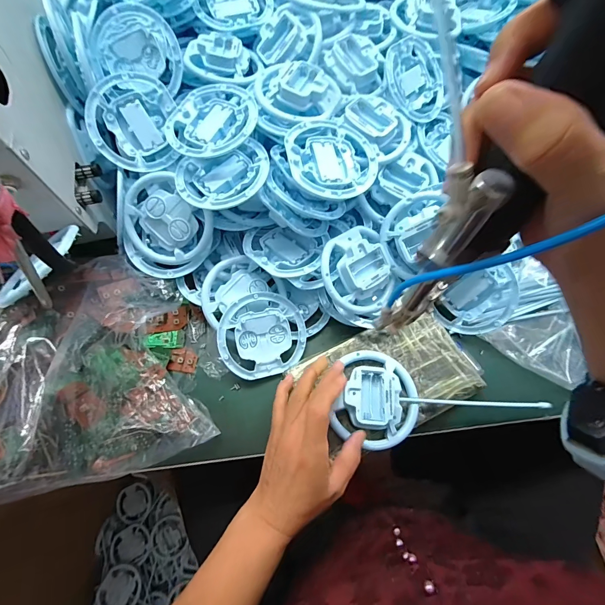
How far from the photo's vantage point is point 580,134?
0.11m

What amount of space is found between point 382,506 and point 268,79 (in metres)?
0.55

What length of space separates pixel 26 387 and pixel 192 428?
0.16 meters

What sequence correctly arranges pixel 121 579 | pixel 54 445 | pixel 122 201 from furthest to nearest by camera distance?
1. pixel 121 579
2. pixel 122 201
3. pixel 54 445

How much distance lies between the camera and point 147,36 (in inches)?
14.63

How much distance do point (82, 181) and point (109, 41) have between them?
6.28 inches

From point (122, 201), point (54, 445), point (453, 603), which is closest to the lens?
point (453, 603)

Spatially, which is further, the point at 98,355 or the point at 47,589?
the point at 47,589

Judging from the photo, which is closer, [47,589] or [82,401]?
[82,401]

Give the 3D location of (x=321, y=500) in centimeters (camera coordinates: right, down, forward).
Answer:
(1.7, 17.8, 29.5)

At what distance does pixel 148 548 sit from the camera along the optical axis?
894mm

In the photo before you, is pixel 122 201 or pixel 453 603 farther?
pixel 122 201

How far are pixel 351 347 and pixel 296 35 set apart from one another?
39.8 cm

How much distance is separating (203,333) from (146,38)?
1.144ft

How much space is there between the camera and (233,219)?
0.41 meters

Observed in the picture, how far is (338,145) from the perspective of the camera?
37.6cm

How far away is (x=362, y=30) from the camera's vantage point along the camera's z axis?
17.42 inches

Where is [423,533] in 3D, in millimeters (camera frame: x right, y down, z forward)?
(125, 238, 339)

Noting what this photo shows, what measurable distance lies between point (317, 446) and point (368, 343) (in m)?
0.15

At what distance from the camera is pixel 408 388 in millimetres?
377

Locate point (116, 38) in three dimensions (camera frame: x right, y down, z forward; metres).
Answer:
(-0.212, -0.301, 0.375)

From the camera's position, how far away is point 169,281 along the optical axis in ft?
1.36

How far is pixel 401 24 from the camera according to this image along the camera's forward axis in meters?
0.46
